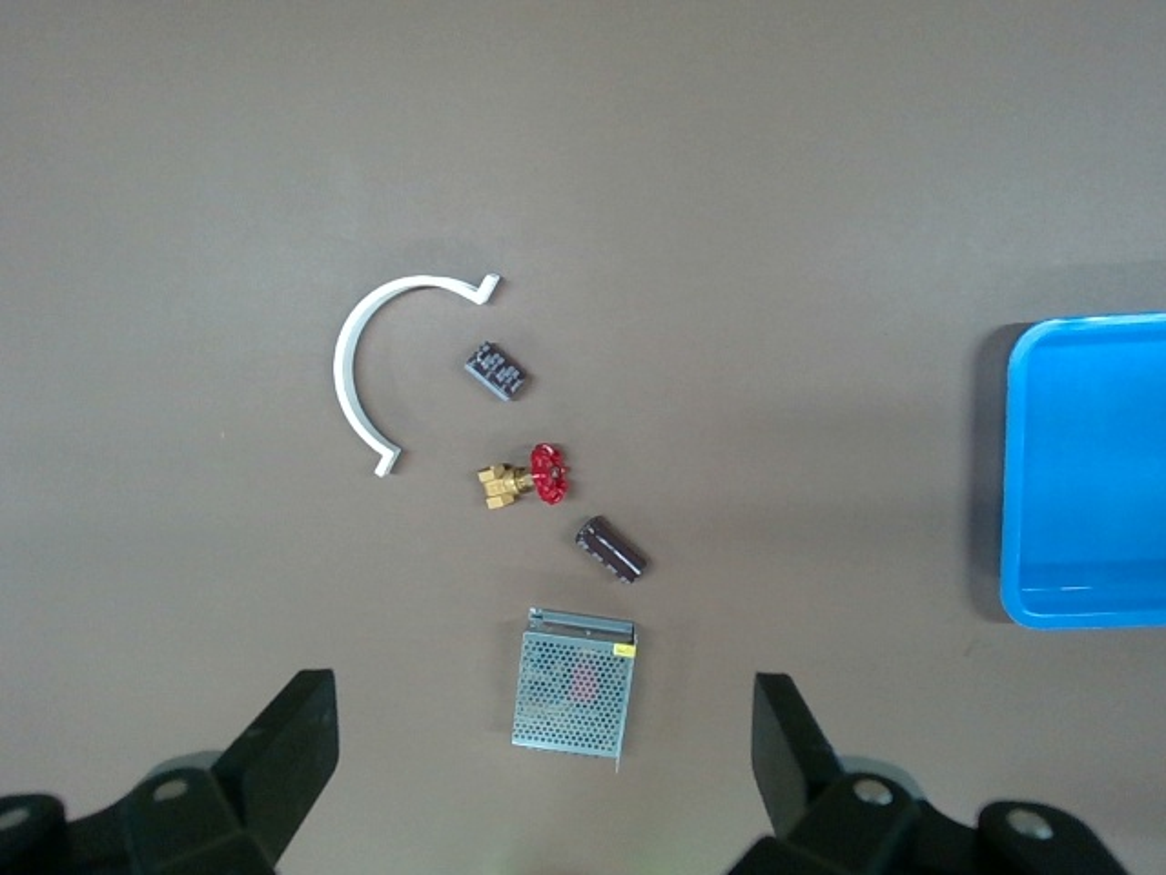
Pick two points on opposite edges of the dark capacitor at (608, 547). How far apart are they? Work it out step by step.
Actual size ≈ 6.5 cm
Edge pixels: (584, 525), (638, 575)
Size in pixels = sqrt((638 - 584)^2 + (575 - 525)^2) = 74 px
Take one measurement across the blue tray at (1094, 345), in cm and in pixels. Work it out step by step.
Actual size ≈ 26.1 cm
Edge pixels: (1083, 319), (1083, 627)
Size in pixels = 627 - 319 = 308 px
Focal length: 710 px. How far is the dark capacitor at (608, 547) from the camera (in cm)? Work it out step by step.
Depth = focal length * actual size / size in pixels = 710 * 6.5 / 74 = 62.4 cm
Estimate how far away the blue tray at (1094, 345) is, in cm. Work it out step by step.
Depth = focal length * actual size / size in pixels = 710 * 26.1 / 308 = 60.2 cm
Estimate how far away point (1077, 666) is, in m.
0.636
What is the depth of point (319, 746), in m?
0.143
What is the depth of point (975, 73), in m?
0.565
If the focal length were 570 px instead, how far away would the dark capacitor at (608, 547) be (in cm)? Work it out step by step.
Depth = focal length * actual size / size in pixels = 570 * 6.5 / 74 = 50.1 cm
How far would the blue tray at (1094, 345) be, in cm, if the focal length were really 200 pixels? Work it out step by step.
Depth = focal length * actual size / size in pixels = 200 * 26.1 / 308 = 16.9 cm
